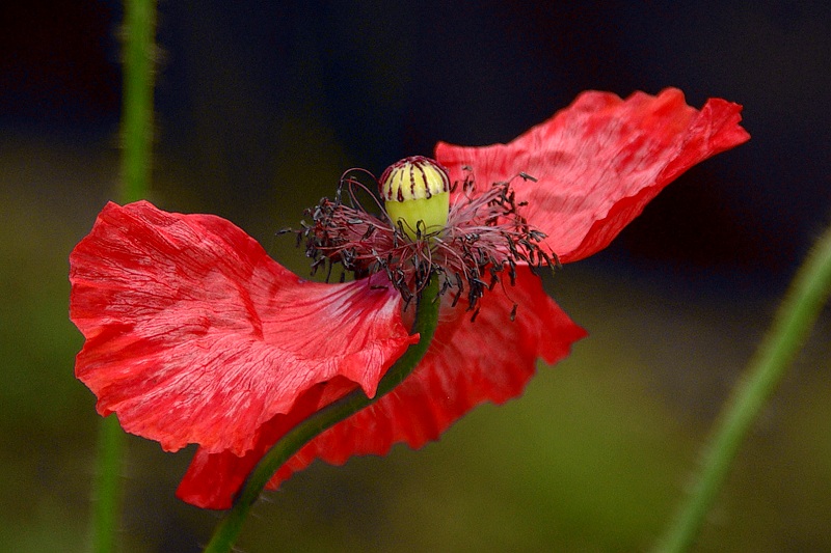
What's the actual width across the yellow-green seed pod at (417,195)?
About 0.009 meters
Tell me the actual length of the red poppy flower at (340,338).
About 0.089 meters
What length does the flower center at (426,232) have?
About 0.033 meters
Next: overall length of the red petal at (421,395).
About 0.059 meters
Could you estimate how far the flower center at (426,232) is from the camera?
About 0.209 meters
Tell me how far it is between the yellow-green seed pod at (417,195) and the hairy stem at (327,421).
About 0.036 meters
